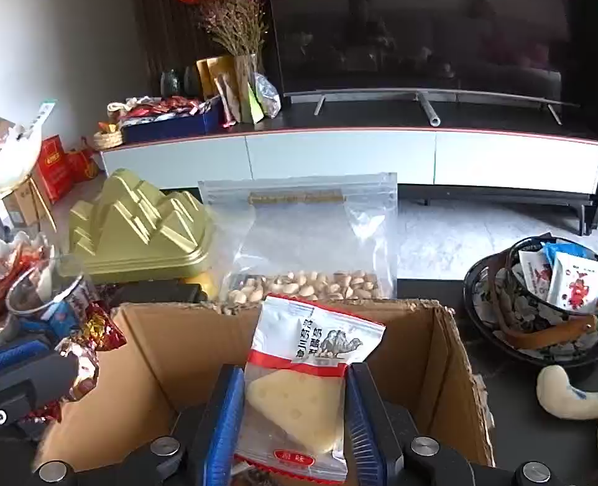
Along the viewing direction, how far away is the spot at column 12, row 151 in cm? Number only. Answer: 35
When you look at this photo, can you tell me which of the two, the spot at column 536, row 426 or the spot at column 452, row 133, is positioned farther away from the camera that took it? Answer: spot at column 452, row 133
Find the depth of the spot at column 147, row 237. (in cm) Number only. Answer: 40
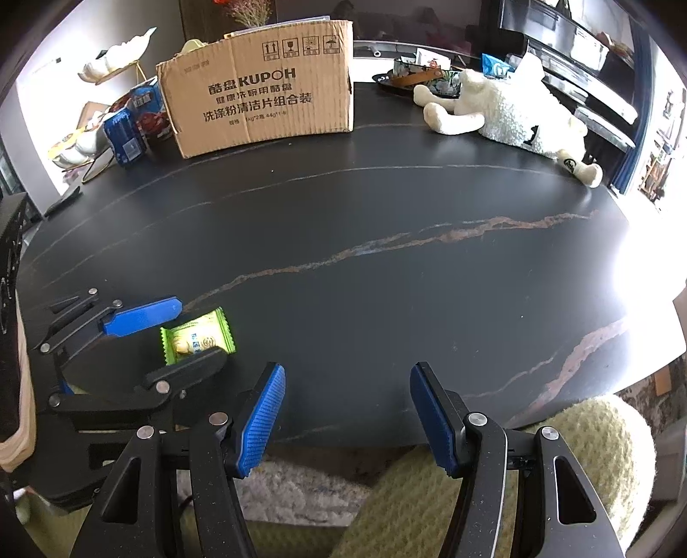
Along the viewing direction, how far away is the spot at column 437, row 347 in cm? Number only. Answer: 15
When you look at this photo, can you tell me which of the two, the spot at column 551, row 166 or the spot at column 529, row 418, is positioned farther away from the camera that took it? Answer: spot at column 551, row 166
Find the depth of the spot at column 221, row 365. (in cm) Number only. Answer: 14
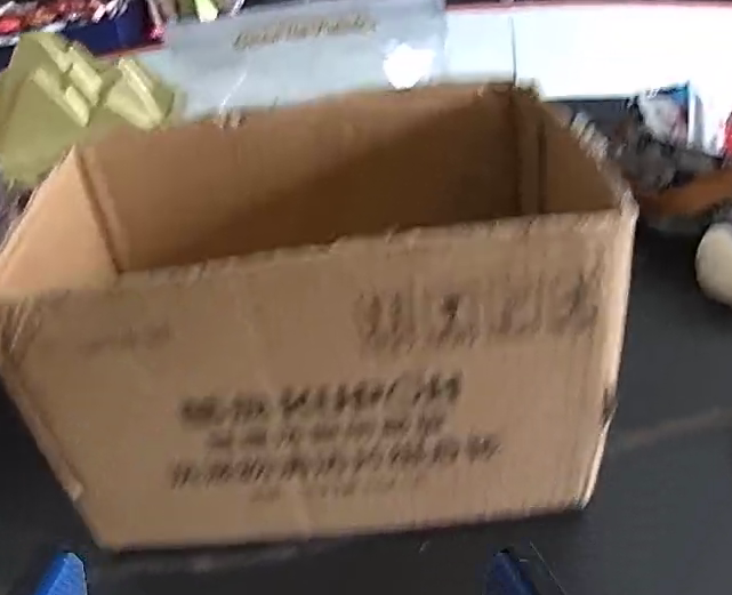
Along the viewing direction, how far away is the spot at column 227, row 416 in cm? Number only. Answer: 26
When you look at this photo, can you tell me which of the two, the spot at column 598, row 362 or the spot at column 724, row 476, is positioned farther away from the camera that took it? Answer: spot at column 724, row 476
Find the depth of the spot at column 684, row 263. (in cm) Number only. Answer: 46
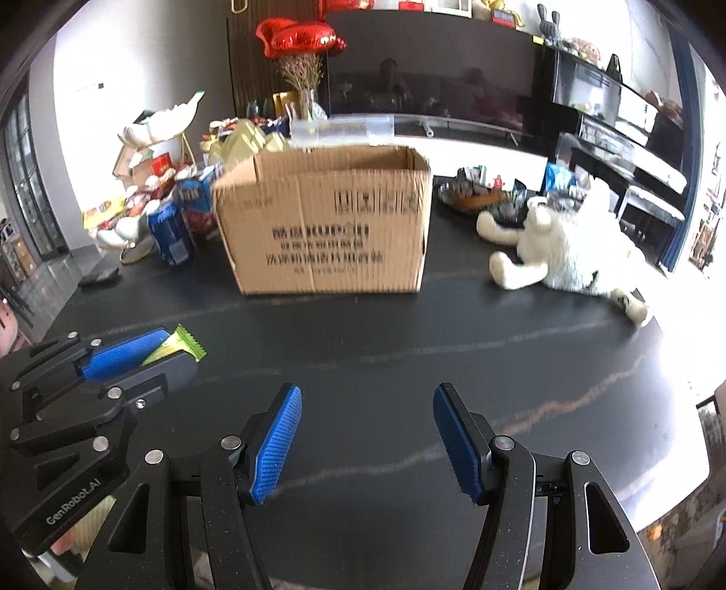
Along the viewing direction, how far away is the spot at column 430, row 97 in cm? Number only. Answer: 122
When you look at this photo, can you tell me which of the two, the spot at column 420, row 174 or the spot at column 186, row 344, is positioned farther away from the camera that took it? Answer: spot at column 420, row 174
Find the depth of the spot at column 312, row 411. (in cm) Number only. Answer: 24
